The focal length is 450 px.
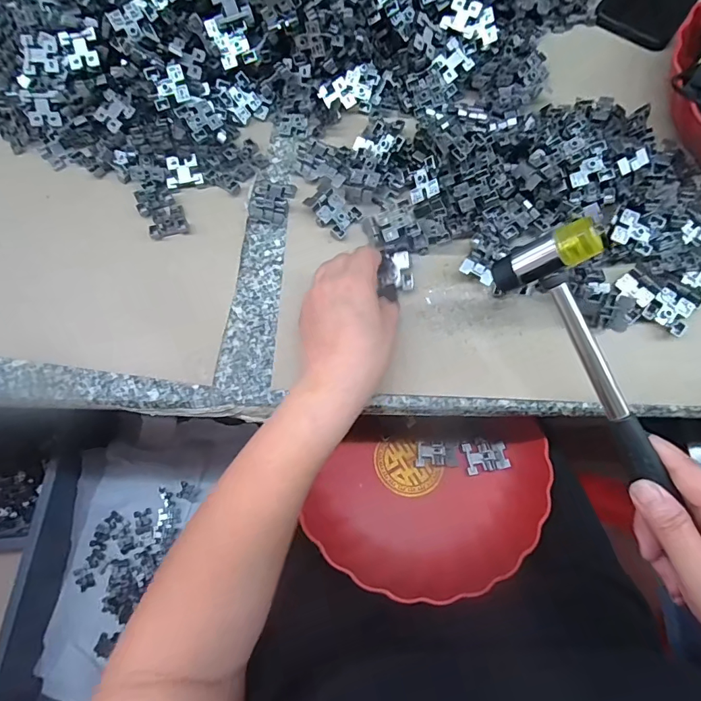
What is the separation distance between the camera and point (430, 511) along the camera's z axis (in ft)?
1.455

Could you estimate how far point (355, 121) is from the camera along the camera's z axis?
0.422 m

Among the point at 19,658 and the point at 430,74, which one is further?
the point at 19,658

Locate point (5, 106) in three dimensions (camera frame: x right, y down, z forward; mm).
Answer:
(-332, -234, 423)

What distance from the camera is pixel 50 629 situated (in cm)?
88.5

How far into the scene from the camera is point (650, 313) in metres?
0.352

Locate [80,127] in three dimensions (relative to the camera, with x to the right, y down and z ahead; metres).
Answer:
(-0.248, -0.205, 0.406)

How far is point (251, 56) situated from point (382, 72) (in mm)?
122

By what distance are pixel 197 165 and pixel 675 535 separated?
0.450 metres

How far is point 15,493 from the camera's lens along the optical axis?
3.324 ft

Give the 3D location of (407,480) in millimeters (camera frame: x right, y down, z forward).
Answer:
(59, 132, 457)

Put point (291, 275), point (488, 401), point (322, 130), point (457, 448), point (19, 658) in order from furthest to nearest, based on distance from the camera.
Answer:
point (19, 658)
point (457, 448)
point (322, 130)
point (291, 275)
point (488, 401)

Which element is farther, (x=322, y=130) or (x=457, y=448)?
(x=457, y=448)

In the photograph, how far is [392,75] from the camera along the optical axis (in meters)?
0.420

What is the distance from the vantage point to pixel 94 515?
939mm

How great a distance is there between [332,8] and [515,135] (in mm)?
193

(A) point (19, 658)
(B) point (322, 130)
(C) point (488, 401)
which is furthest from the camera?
(A) point (19, 658)

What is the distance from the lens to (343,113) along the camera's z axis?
42.1cm

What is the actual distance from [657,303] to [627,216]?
7.5 cm

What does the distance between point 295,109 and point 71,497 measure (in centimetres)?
90.4

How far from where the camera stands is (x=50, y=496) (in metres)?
0.891

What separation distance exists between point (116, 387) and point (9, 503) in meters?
1.005

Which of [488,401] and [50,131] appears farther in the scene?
[50,131]
